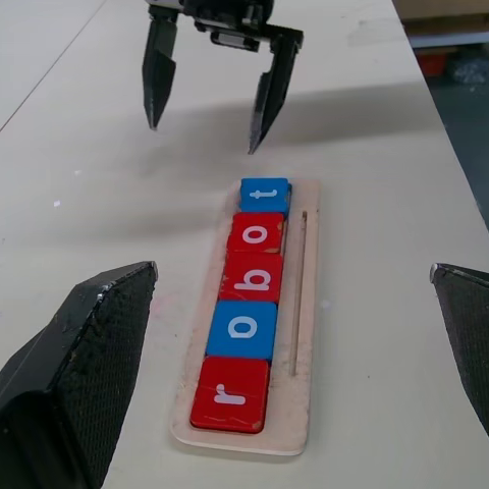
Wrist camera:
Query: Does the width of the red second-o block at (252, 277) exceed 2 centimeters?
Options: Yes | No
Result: Yes
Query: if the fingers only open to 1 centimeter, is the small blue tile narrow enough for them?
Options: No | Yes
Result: No
